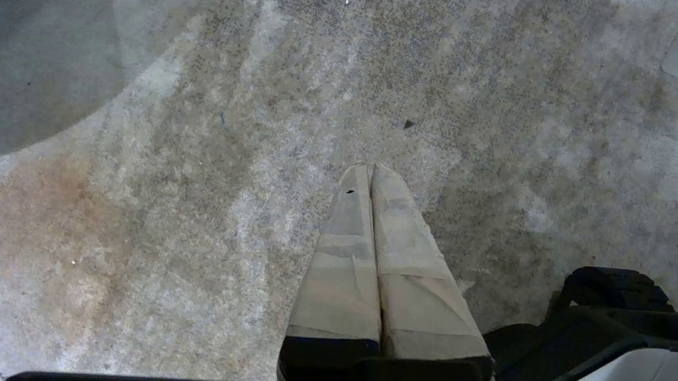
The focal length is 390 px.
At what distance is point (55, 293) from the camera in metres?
0.548

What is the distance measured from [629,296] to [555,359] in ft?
0.553

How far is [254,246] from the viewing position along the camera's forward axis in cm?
53.4

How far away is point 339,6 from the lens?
49.4cm

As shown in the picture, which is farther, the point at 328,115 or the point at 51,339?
the point at 51,339

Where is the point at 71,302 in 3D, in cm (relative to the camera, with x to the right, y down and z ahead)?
(-39.3, 16.5, 54.9)

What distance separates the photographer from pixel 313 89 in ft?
1.664

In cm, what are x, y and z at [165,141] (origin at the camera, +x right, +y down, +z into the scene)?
(-23.7, -6.7, 51.7)

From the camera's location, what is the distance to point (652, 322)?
0.333 meters

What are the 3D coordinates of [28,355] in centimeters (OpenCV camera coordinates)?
(-46.9, 25.0, 56.1)

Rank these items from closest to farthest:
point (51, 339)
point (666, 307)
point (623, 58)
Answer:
point (666, 307) → point (623, 58) → point (51, 339)

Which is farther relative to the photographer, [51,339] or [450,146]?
[51,339]

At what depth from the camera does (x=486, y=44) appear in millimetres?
497

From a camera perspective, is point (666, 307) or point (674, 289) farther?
point (674, 289)

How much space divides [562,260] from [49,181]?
2.385 feet

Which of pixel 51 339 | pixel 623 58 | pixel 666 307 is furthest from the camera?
pixel 51 339

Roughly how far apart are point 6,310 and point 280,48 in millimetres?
557

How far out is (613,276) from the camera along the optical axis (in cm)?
45.0

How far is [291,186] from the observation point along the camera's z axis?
52.3 cm

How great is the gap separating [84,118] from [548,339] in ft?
2.011

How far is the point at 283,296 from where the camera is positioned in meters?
0.542

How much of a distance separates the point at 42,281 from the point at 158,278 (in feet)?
0.577

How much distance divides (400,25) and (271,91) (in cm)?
18.9
